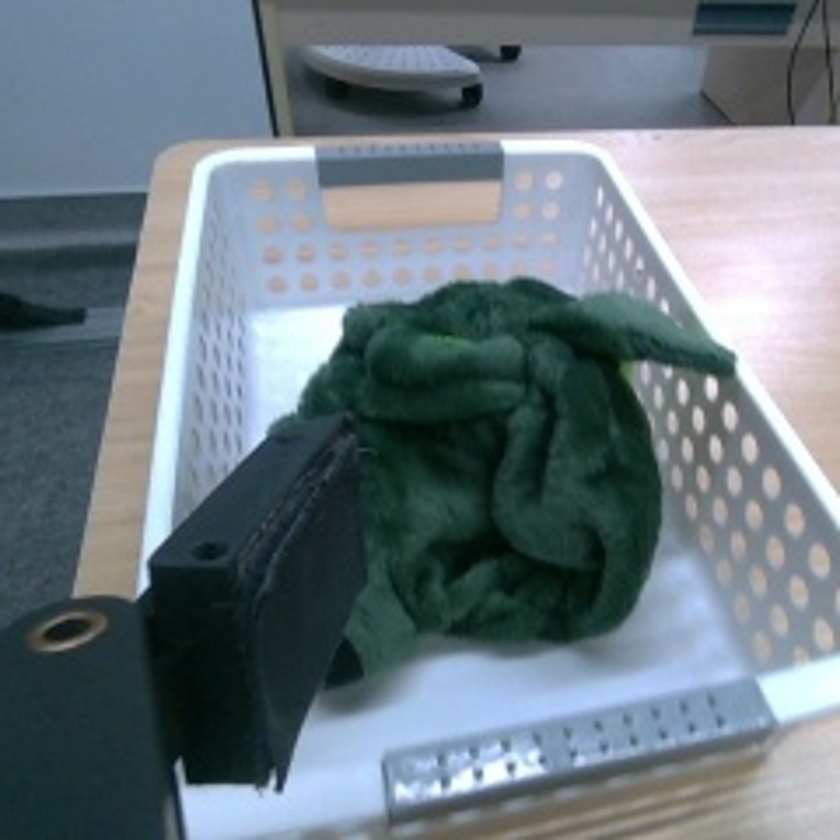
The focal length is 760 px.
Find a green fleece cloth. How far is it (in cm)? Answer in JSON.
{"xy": [474, 376], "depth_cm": 21.4}
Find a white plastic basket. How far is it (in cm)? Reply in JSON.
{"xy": [488, 211], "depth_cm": 36.4}
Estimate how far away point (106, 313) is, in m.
1.279
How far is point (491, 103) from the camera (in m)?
1.878
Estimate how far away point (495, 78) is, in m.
1.986
